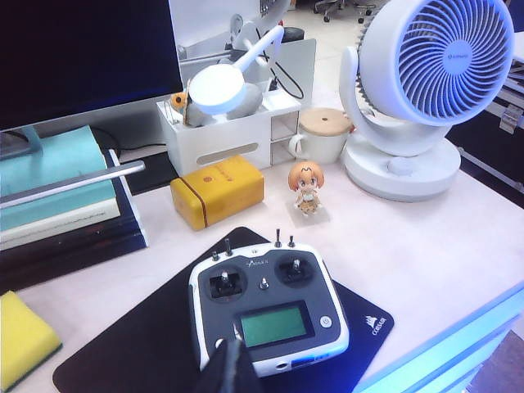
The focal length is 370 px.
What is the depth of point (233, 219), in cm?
61.9
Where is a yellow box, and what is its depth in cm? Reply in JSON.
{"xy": [219, 190], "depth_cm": 58.5}
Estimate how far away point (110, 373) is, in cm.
41.9
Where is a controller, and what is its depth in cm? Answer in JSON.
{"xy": [266, 295], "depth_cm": 43.8}
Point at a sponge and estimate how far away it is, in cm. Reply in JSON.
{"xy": [28, 340], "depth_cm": 41.9}
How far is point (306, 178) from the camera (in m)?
0.569
